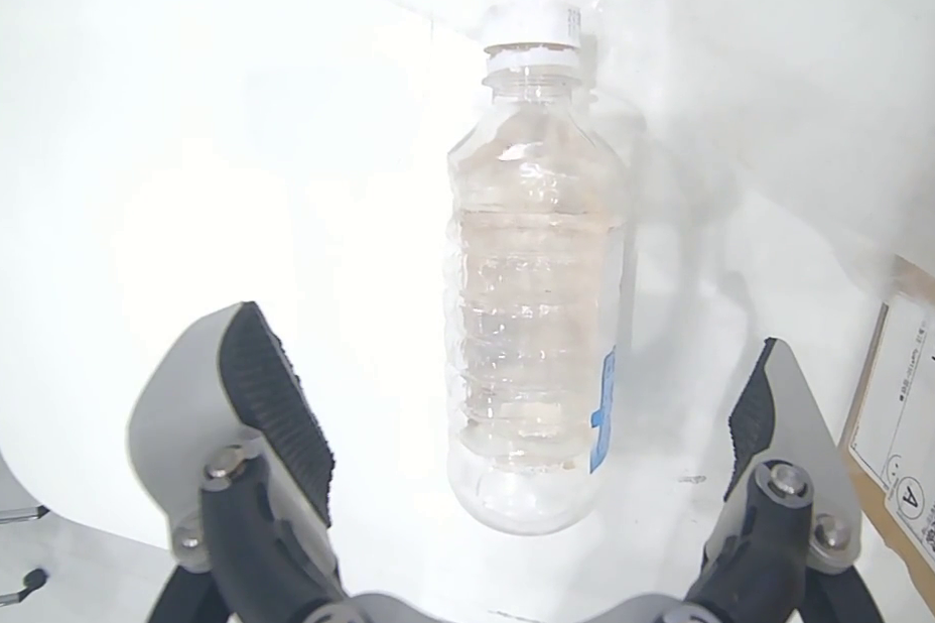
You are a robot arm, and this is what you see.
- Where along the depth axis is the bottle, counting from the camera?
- about 0.142 m
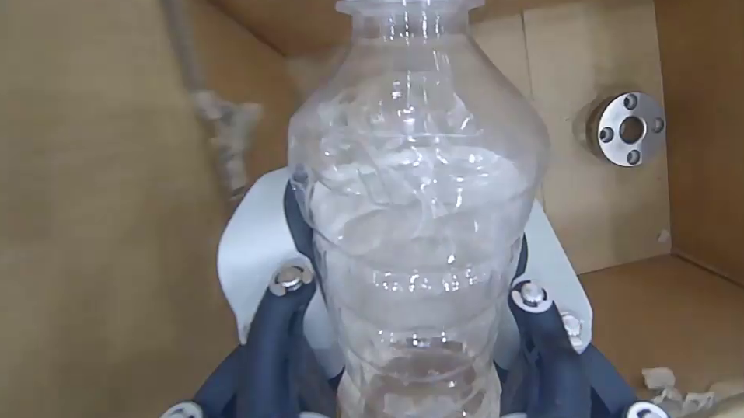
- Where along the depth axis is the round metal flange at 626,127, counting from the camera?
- about 0.265 m
